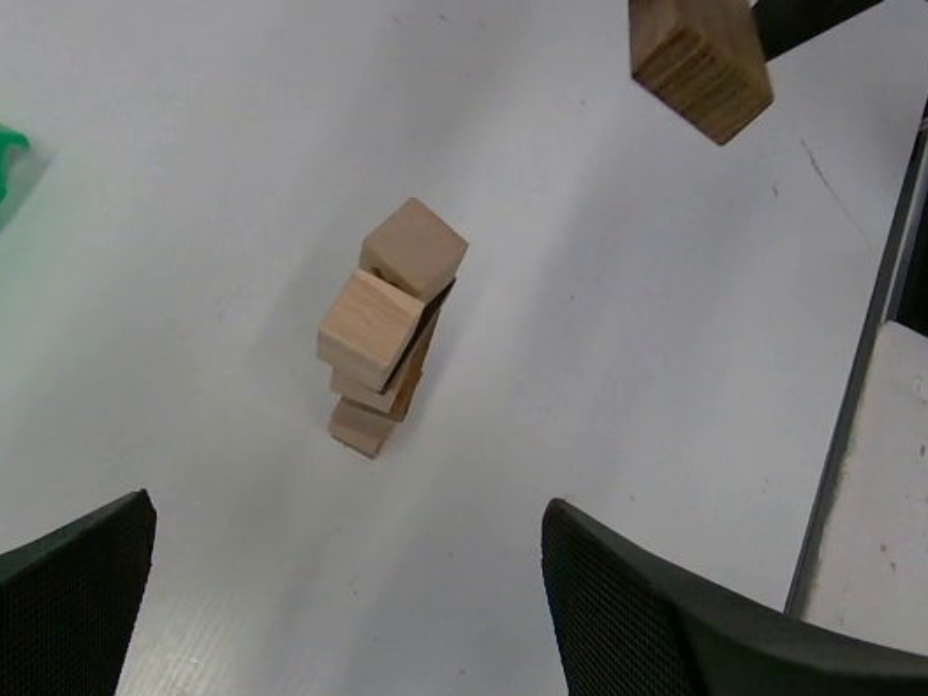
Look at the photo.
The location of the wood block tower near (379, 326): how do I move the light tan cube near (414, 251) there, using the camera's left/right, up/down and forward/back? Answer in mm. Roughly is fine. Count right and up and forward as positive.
(-14, -31, -12)
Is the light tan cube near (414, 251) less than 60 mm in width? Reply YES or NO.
YES
